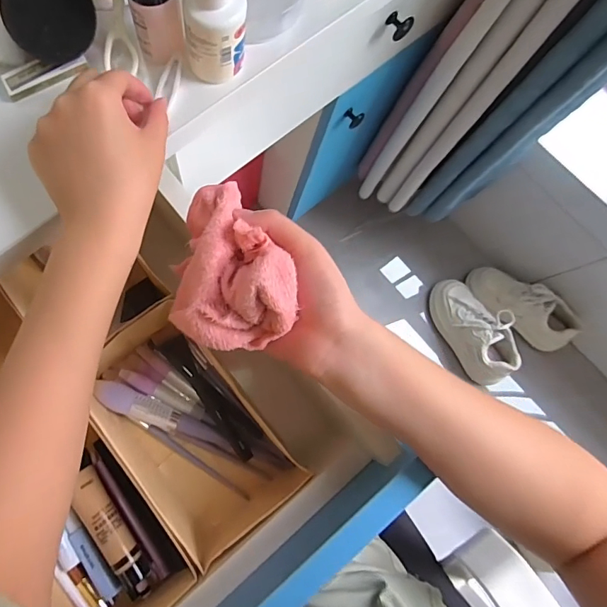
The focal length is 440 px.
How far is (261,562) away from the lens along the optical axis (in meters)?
0.341

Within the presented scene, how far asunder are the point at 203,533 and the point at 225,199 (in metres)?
0.307

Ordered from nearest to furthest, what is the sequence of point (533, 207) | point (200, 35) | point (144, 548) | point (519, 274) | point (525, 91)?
point (200, 35) → point (144, 548) → point (525, 91) → point (533, 207) → point (519, 274)

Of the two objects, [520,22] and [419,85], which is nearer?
[520,22]

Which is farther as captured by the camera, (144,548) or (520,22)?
(520,22)

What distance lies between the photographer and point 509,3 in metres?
0.518

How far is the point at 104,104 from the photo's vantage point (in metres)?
0.226

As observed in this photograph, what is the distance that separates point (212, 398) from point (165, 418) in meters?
0.046

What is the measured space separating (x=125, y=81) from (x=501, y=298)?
1.034 meters

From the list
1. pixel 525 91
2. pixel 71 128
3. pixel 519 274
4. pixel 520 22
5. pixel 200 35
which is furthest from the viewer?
pixel 519 274

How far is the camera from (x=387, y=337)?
280 millimetres

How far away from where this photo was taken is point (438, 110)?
2.327 ft

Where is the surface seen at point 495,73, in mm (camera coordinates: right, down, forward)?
(248, -313, 616)

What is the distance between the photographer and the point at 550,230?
39.02 inches

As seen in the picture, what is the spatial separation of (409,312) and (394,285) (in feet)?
0.497

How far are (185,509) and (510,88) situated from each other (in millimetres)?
659

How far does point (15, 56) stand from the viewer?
274mm

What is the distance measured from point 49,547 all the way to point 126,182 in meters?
0.213

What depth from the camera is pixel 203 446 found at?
1.363ft

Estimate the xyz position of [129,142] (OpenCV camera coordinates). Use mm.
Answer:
(-107, -97, 241)

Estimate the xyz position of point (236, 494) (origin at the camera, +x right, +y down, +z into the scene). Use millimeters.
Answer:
(-69, 177, 418)

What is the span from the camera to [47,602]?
0.235 meters

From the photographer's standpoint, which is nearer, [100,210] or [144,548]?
[100,210]
